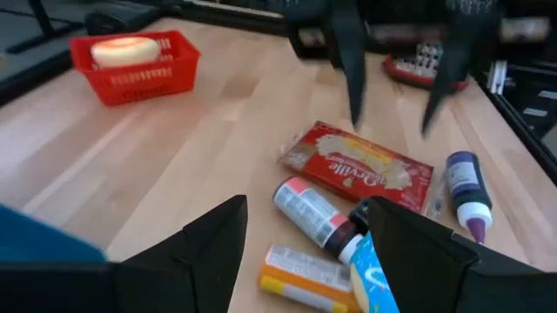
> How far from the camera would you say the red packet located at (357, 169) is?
313 millimeters
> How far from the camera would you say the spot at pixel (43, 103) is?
367 millimeters
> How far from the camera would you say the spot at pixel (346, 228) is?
238 millimeters
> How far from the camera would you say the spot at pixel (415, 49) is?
218 millimeters
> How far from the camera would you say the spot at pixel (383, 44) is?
220 millimeters
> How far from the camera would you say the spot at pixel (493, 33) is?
178 millimeters
